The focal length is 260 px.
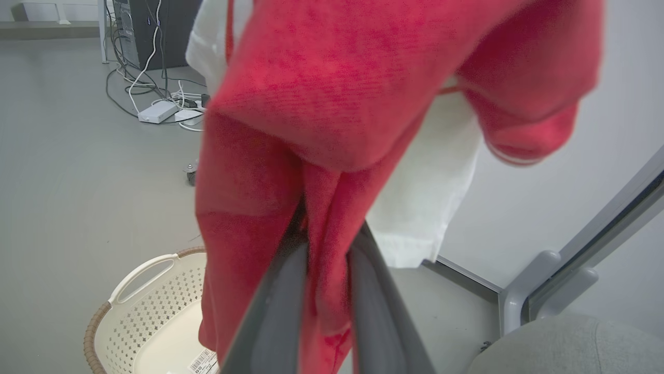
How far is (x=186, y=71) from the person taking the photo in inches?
64.82

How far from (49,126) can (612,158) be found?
1.676 meters

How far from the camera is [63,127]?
93.9cm

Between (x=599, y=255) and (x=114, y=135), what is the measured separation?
1503 mm

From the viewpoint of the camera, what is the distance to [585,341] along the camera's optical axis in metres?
0.277

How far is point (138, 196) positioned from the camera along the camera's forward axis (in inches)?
29.16

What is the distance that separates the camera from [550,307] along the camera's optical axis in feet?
1.893

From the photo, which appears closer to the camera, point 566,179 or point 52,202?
point 566,179

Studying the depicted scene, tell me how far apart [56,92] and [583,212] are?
1.998 m

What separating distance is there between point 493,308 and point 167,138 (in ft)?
4.158

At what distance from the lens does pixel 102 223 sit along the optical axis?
64.5cm

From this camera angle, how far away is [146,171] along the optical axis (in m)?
0.835

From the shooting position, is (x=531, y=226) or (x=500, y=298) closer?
(x=531, y=226)

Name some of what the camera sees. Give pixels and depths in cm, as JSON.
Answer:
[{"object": "basket", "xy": [92, 324], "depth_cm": 34.7}]

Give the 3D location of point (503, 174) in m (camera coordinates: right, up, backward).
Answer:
(0.366, 0.024, -0.526)

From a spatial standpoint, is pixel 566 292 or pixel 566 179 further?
pixel 566 292

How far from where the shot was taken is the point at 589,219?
0.479 meters

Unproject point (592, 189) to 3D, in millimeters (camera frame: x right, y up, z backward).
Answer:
(498, -8, -457)
